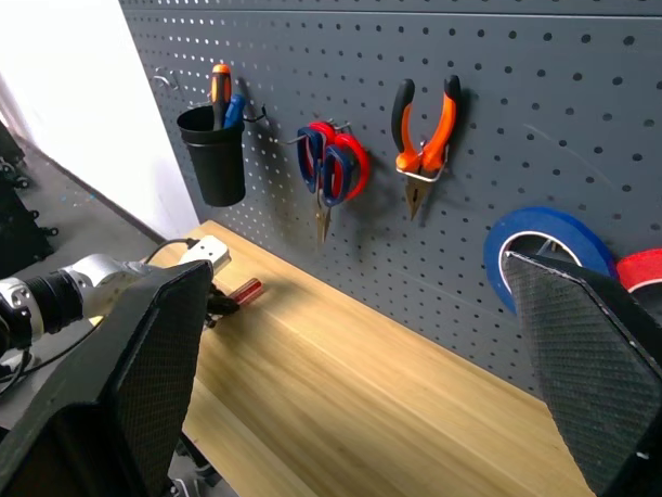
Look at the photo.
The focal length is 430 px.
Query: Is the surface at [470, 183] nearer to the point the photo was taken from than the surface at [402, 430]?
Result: yes
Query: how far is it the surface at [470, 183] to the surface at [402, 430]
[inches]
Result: 11.2 inches
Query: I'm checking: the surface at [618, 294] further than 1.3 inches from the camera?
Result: yes
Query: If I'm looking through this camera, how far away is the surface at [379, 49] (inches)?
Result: 14.6 inches
